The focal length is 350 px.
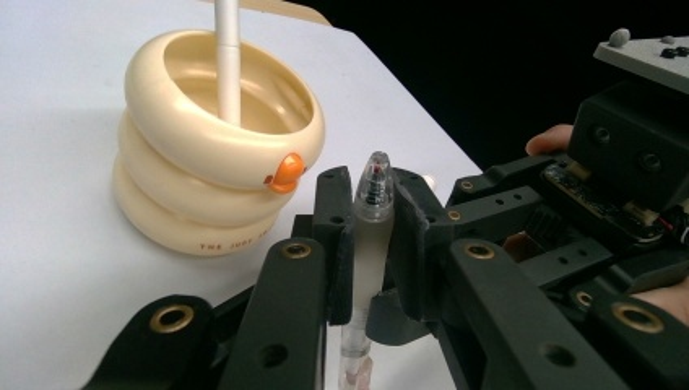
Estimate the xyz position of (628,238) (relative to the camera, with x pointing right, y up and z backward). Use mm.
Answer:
(103, -16, -126)

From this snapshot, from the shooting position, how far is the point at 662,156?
0.117 metres

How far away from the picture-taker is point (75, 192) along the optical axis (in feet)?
0.658

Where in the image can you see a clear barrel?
(371, 236)

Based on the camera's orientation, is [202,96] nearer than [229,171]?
No

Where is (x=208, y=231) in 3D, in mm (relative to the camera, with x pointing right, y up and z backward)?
(-73, -20, -191)

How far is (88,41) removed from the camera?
28.0 centimetres

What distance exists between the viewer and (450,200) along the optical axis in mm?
153

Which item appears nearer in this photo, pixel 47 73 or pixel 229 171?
pixel 229 171

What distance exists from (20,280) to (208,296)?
85 millimetres

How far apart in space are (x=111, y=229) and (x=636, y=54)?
0.823 ft

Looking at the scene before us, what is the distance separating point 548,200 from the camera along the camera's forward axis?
15.0 centimetres

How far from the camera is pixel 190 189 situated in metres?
0.168

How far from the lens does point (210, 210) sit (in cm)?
17.5

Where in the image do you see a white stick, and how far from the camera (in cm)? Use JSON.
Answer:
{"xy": [228, 67], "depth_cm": 19.1}

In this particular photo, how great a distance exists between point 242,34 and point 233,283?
31.3 cm

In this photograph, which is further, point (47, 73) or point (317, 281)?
point (47, 73)

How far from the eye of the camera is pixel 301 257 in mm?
73

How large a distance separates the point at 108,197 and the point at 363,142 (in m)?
0.255

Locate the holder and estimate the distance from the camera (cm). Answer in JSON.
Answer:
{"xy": [186, 163], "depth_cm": 15.7}
